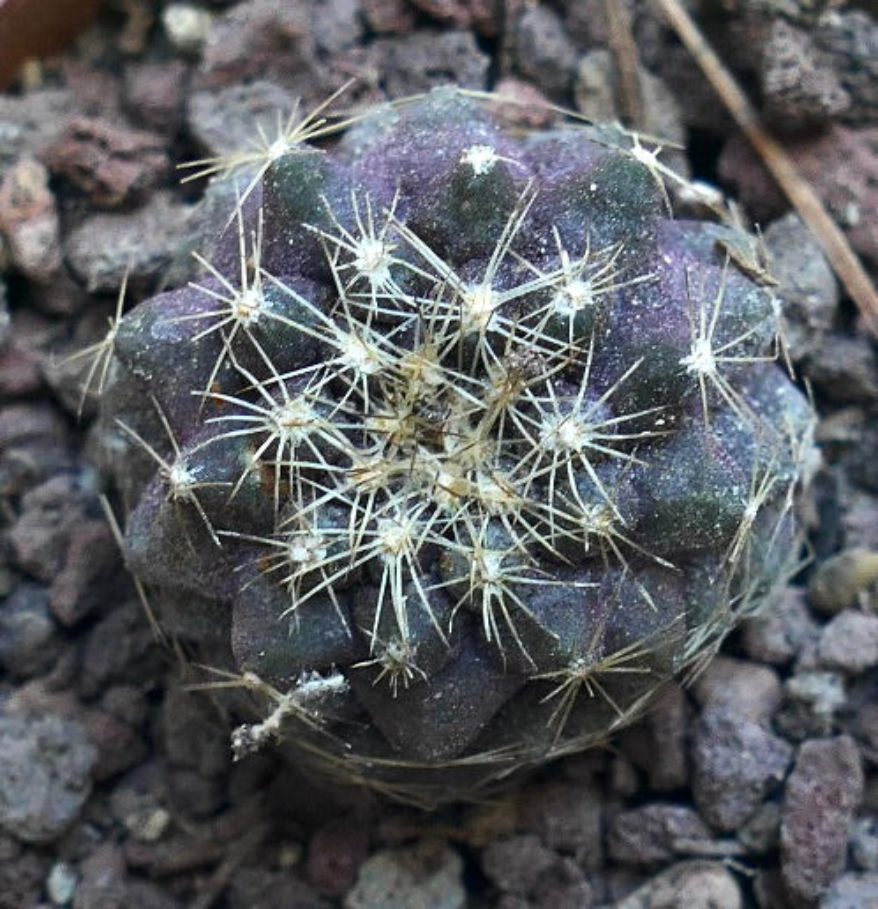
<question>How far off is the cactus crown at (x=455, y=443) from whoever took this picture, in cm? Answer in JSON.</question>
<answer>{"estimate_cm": 12.7}</answer>
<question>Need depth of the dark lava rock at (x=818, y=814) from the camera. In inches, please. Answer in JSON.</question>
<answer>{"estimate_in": 5.8}</answer>
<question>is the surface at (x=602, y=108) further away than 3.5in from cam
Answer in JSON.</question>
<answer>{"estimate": true}</answer>
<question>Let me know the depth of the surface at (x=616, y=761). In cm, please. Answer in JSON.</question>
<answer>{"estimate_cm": 15.4}</answer>
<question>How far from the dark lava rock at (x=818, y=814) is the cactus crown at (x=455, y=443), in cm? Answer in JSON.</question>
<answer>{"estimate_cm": 4.5}</answer>
